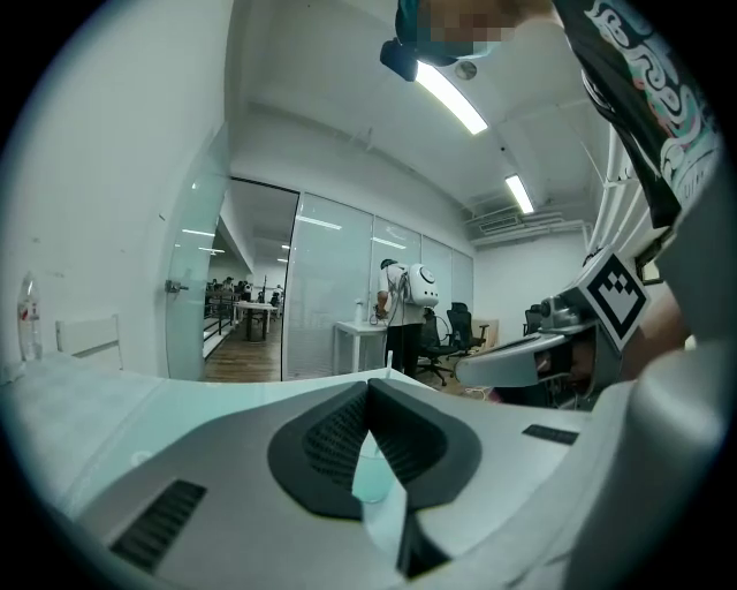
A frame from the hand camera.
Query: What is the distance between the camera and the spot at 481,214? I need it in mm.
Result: 3721 millimeters
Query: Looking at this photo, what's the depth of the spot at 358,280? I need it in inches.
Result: 90.1 inches
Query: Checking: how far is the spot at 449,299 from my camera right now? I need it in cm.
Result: 348.7 centimeters
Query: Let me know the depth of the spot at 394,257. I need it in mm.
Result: 2642 millimeters
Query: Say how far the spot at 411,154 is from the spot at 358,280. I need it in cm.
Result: 218.5 centimeters
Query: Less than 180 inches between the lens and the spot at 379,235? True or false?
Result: true
